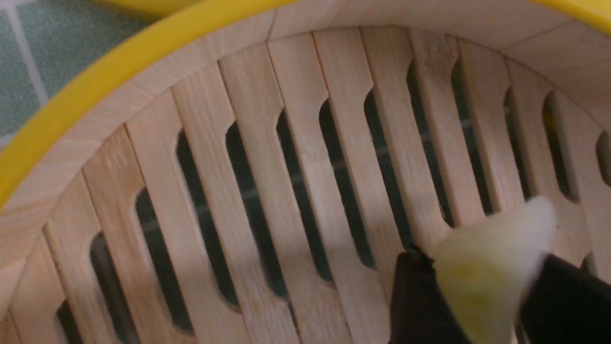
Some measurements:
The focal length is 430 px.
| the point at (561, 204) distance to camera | 148 millimeters |
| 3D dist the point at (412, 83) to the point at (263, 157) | 54 millimeters |
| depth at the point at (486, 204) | 145 millimeters |
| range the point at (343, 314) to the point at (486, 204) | 60 millimeters |
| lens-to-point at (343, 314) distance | 135 millimeters |
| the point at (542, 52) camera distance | 131 millimeters |
